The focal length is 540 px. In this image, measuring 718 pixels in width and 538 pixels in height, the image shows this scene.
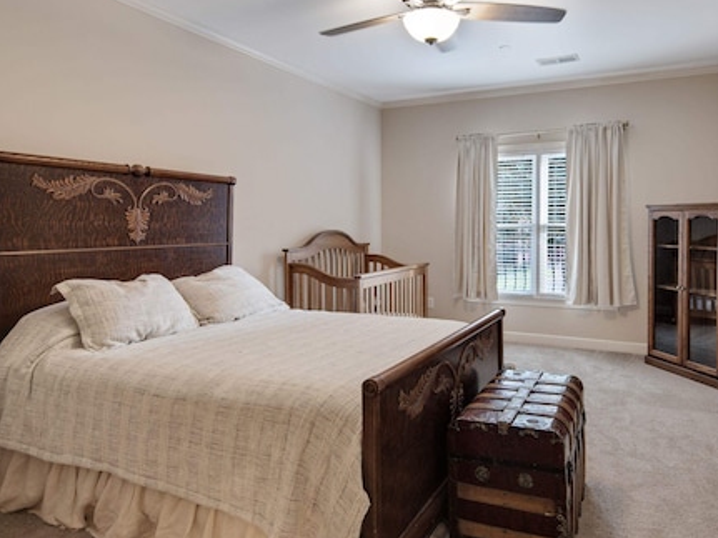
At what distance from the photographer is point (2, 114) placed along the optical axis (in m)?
2.89

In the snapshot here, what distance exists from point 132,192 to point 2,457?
1474 millimetres

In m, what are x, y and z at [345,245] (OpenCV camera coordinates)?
(-0.11, -0.23, 5.42)

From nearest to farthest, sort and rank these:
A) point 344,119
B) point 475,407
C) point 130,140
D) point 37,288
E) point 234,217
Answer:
point 475,407, point 37,288, point 130,140, point 234,217, point 344,119

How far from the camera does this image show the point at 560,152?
520 cm

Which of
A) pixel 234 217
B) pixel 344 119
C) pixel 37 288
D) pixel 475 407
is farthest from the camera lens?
pixel 344 119

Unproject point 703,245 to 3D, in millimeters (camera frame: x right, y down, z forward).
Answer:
(2692, -181, 3947)

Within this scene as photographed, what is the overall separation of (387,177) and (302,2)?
2.93 m

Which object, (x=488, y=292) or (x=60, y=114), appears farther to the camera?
(x=488, y=292)

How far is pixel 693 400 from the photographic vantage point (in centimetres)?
355

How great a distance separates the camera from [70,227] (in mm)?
2999

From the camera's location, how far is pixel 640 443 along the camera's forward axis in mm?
2907

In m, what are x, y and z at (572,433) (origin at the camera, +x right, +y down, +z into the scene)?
(0.81, 0.63, 2.00)

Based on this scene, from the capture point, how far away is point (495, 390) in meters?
2.32

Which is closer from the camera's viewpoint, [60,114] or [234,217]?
[60,114]

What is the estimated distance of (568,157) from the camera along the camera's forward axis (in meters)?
5.08

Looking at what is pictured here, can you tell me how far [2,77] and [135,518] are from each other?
2.20 m

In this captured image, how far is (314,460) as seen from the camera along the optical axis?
1.76 meters

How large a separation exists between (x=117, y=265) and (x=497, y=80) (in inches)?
149

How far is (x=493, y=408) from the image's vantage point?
6.85 feet

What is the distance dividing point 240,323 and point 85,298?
81 centimetres

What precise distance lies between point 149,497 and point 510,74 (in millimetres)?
4398

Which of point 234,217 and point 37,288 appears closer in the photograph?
point 37,288
